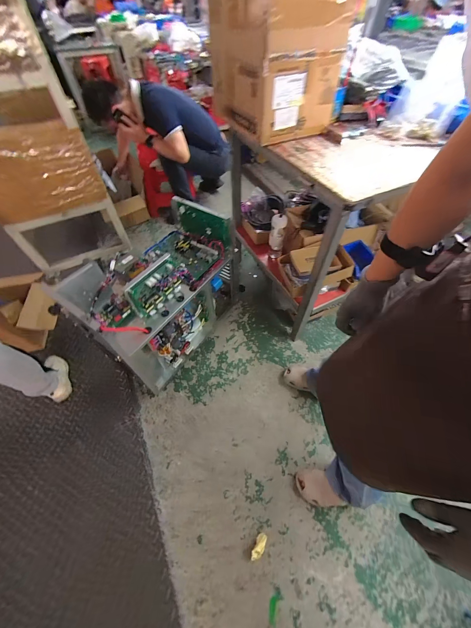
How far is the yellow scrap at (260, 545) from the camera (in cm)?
77.9
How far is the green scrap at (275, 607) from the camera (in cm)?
71.3
